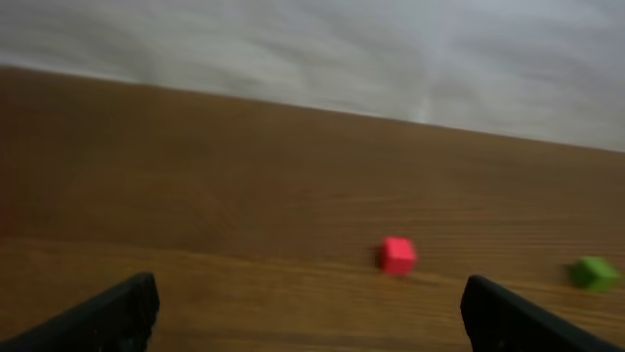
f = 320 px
- Align with the pink cube at (397, 255): left or right?
- Going by the photo, right.
- The green cube at (595, 272): nearer than 190 mm to the end effector's fingertips? Write 1 for yes and 0 for no.
- 0
- In gripper-forward terms, how far away is the pink cube at (397, 255) from the tips?
- Looks like 180 mm.
